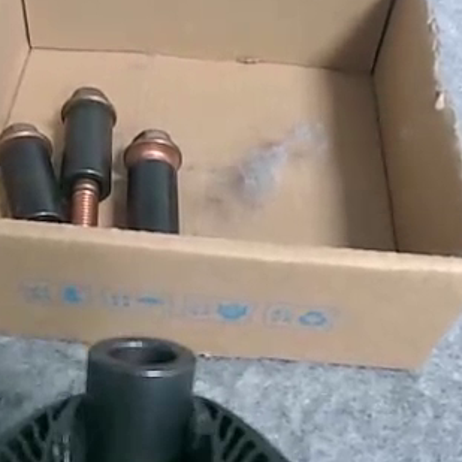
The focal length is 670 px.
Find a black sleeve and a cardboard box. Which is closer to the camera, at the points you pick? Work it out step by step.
Black sleeve: pixel (135, 422), depth ~ 11.4 cm
Cardboard box: pixel (184, 308), depth ~ 18.6 cm
Compare the depths: 11.4 < 18.6
Answer: black sleeve
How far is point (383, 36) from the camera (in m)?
0.277
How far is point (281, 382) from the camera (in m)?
0.201
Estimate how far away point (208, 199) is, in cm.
24.4
